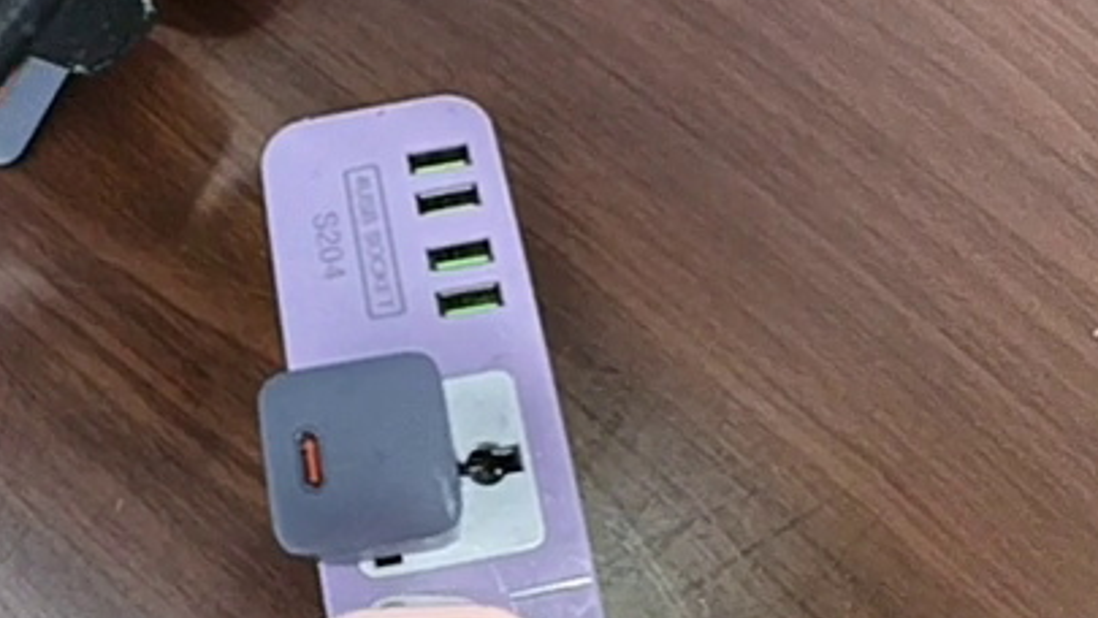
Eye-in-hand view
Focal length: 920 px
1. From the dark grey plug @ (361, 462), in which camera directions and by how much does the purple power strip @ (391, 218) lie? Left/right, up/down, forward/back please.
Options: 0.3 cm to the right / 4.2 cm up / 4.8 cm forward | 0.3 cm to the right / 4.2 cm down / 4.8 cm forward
0.3 cm to the right / 4.2 cm up / 4.8 cm forward
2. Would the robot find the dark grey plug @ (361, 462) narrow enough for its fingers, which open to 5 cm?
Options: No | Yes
Yes
